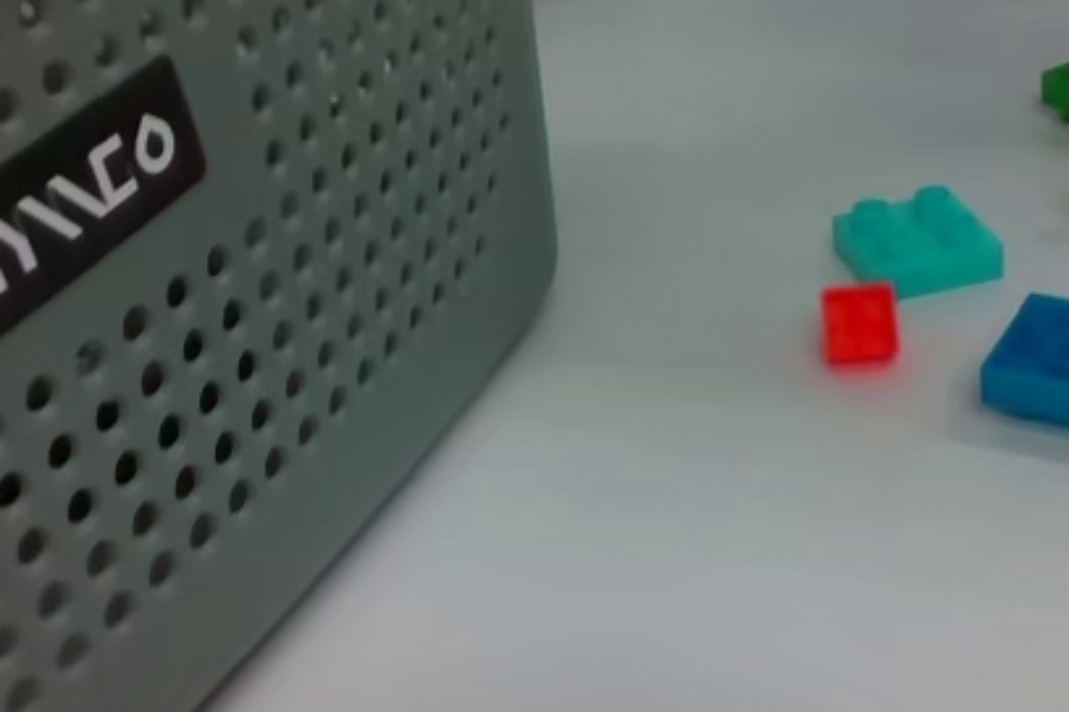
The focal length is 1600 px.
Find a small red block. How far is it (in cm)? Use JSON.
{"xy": [862, 332], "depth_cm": 35.2}
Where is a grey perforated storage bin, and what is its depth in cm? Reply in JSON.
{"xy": [74, 384], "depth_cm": 23.7}
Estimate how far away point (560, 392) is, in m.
0.36
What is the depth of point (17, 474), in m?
0.23
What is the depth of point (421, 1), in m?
0.31
